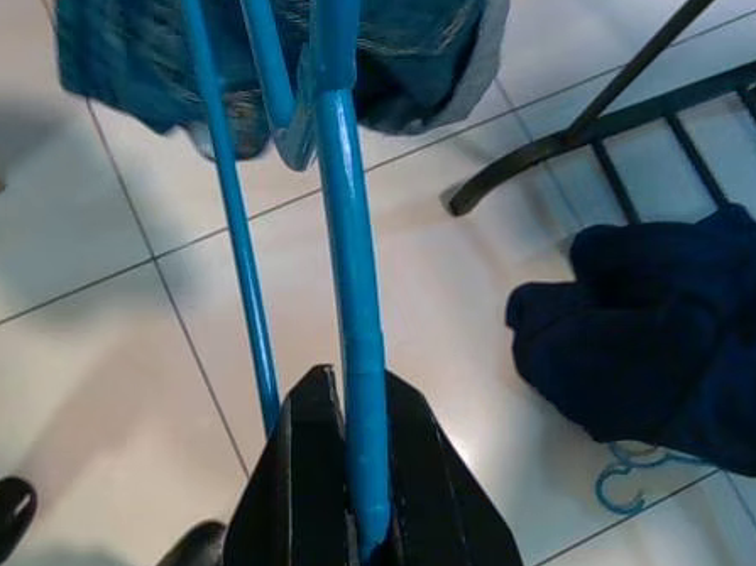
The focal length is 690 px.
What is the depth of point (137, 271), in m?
0.872
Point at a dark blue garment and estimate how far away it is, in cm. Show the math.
Position in the image: (685, 343)
Edges: (652, 223), (687, 452)
Apparent size = √((687 − 652)² + (452 − 223)²) = 232 px
Physical size ≈ 25.2 cm
Depth = focal length × physical size / apparent size = 690 × 25.2 / 232 = 74.9 cm
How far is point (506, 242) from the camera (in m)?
0.891
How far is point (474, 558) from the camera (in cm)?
6.9
